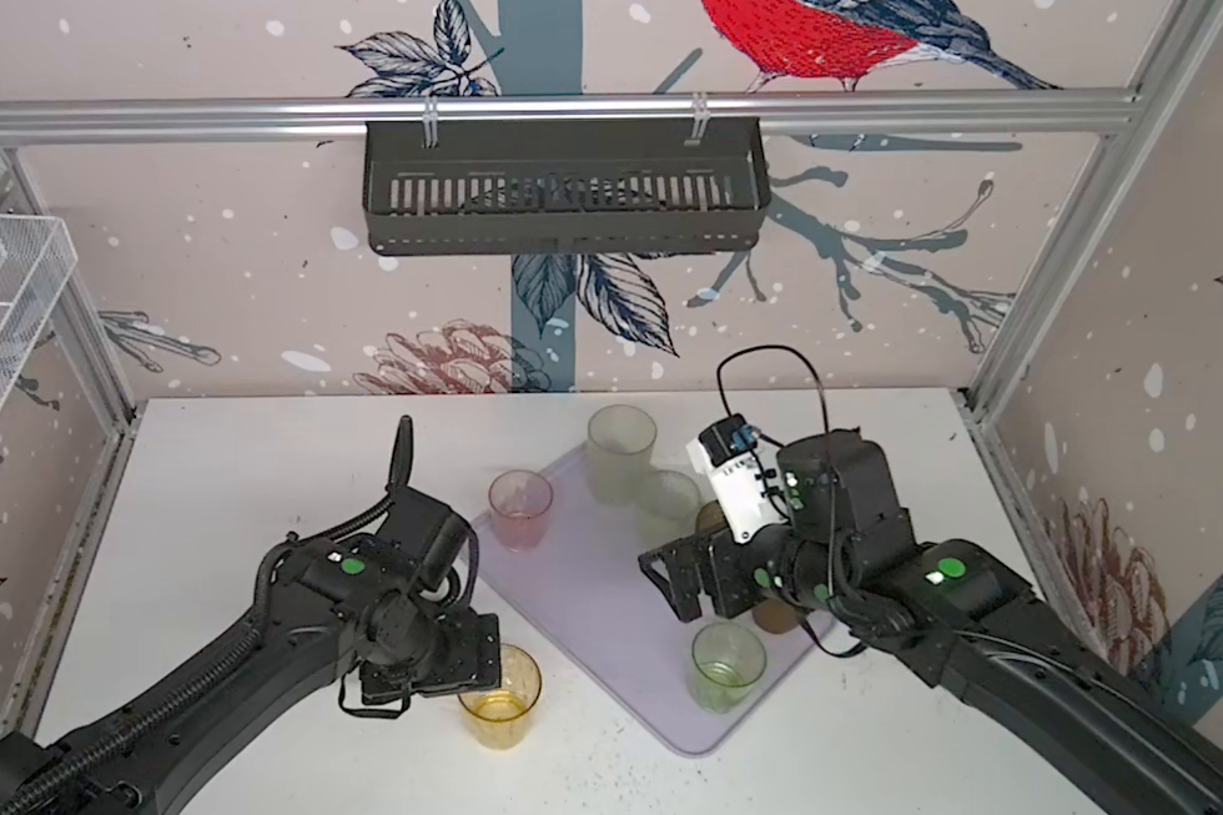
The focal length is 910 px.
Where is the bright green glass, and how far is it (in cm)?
(728, 662), 95.8 cm
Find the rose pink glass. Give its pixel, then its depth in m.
(518, 498), 1.075 m
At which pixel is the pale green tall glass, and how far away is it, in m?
(618, 432), 1.058 m
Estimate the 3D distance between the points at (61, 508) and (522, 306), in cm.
63.7
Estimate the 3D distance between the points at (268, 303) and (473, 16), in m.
0.435
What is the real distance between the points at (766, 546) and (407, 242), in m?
0.484
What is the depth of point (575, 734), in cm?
93.0
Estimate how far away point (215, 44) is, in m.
0.911
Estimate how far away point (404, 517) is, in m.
0.678
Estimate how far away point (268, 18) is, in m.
0.895
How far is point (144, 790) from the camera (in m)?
0.446
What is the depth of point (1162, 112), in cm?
92.4
